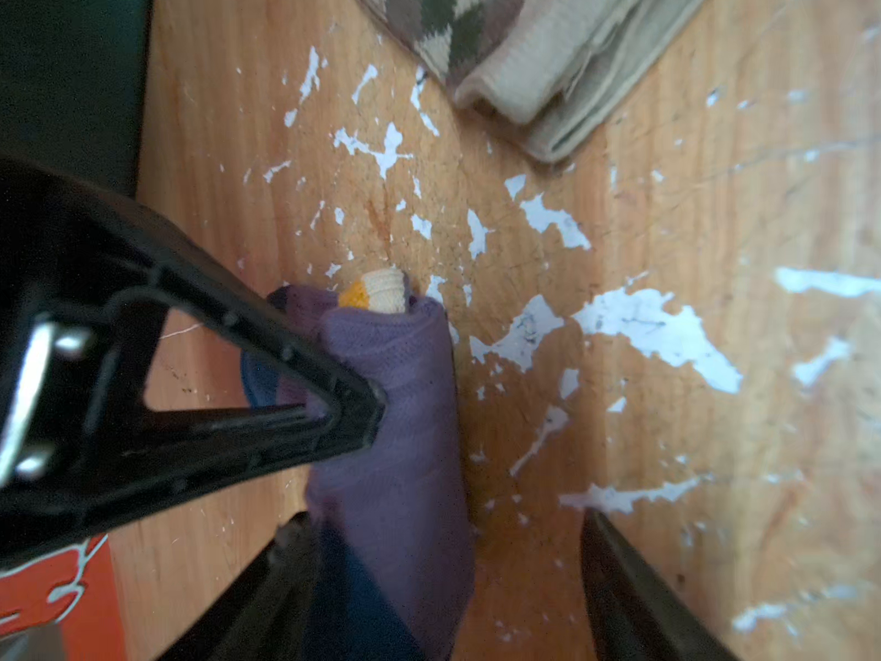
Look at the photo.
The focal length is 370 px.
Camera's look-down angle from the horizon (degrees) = 54 degrees
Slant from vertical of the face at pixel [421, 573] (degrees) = 19 degrees
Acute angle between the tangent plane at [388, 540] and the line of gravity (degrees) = 43 degrees
